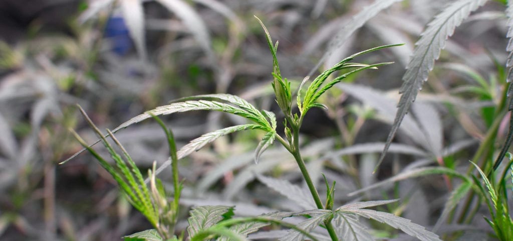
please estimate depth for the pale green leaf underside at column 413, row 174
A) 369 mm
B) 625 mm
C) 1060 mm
A)
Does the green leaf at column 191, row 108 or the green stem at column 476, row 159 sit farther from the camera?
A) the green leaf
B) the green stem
B)
